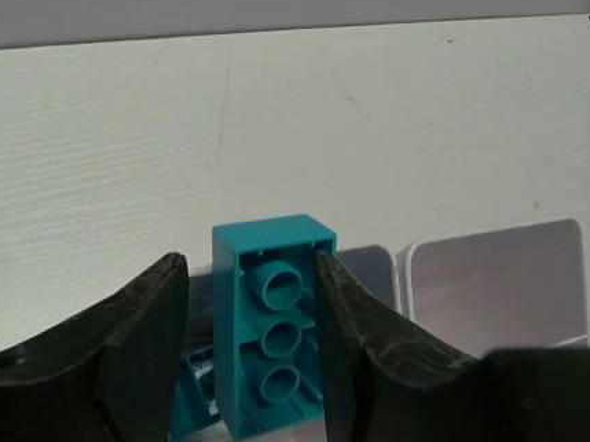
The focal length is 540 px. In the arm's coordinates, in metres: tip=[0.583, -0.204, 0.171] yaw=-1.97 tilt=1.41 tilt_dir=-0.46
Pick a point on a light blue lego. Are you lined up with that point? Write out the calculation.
Light blue lego: at (268, 382)
Spot straight below the gripper: (246, 269)
Offset right in the image ≈ 0.016 m
Offset up in the image ≈ -0.025 m
Image right, in the arm's axes = (cos(yaw), sin(yaw)) = (cos(-1.97), sin(-1.97)) = (-0.389, -0.921)
Image up, in the arm's axes = (-sin(yaw), cos(yaw)) = (0.921, -0.389)
Move = offset right × image right + offset up × image up = 0.016 × (-0.389, -0.921) + (-0.025) × (0.921, -0.389) = (-0.029, -0.005) m
Target = tip + move = (0.583, -0.204) + (-0.029, -0.005) = (0.554, -0.209) m
Length of the move = √((-0.029)² + (-0.005)²) = 0.029 m
Lined up (within 0.02 m)? 0.029 ≥ 0.02, so no
